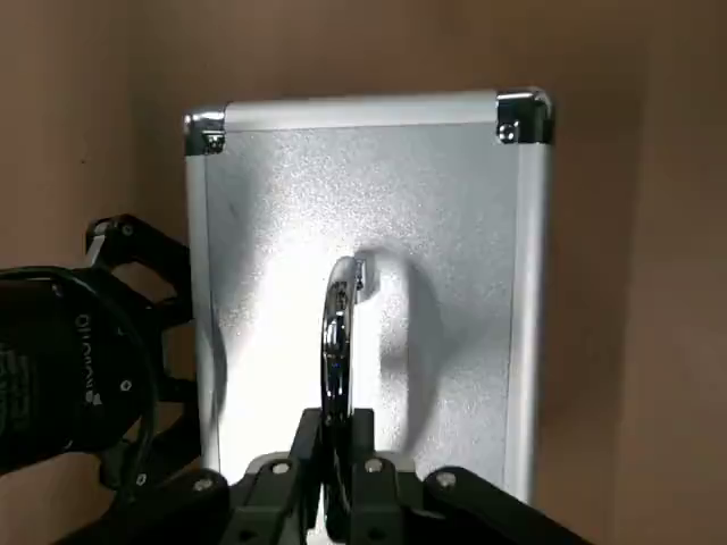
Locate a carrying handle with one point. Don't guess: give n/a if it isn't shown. (337, 312)
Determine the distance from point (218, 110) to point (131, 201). 23.0 cm.
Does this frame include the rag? No.
